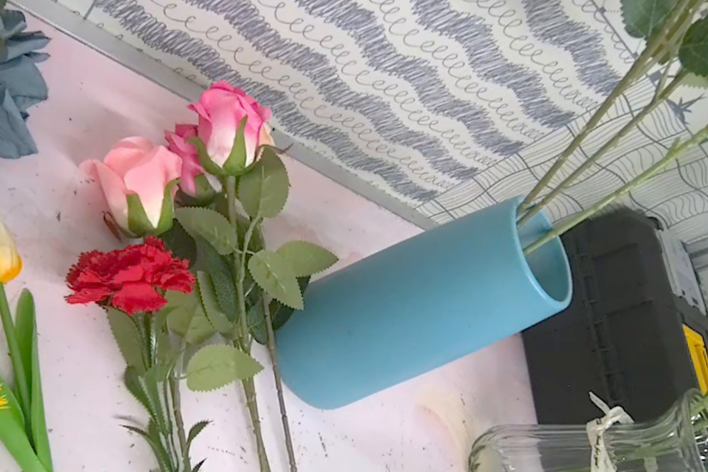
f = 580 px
To grasp the blue vase, the gripper must open about 8.2 cm.
The longest visible dimension of the blue vase is 21.7 cm.
Looking through the camera, the red carnation is about 32.7 cm away.
